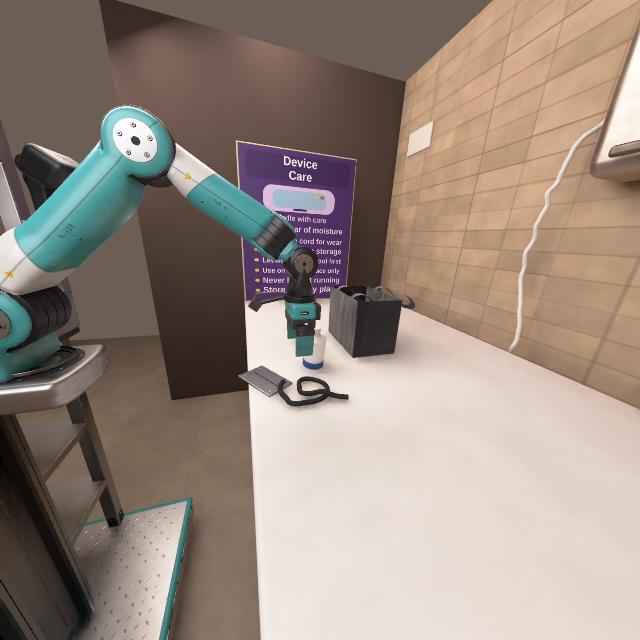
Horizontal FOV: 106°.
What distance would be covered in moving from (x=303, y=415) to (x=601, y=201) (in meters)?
1.20

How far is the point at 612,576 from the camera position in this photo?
327mm

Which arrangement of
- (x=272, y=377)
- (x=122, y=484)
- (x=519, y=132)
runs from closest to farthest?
(x=272, y=377), (x=519, y=132), (x=122, y=484)

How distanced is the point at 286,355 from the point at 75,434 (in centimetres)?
69.9

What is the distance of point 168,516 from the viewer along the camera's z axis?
1003 millimetres

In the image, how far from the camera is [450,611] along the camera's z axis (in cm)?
28.9

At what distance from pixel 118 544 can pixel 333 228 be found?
1849 mm

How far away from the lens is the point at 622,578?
1.067 ft

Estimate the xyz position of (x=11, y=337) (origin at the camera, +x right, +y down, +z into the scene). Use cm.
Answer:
(-47.9, 2.7, 37.2)

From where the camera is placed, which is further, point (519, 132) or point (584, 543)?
point (519, 132)

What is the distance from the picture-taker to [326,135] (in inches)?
64.83

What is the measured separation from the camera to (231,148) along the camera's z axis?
151.3 centimetres

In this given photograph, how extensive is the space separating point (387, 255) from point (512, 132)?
1.04m

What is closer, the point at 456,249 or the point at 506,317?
the point at 506,317

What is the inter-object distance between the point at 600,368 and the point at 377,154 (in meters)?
1.78

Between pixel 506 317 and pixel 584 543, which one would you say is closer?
pixel 584 543

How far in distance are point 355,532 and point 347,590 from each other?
0.218ft

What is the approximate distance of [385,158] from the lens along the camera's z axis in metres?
1.81

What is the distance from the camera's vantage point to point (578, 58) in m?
0.84

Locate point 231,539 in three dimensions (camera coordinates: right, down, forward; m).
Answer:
(-0.390, 0.967, 1.054)

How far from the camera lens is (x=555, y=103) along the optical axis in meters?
0.91

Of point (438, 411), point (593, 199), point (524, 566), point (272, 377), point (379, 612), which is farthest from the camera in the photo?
point (593, 199)

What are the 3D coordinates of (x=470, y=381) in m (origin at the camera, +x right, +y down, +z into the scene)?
(0.493, 0.201, 0.784)
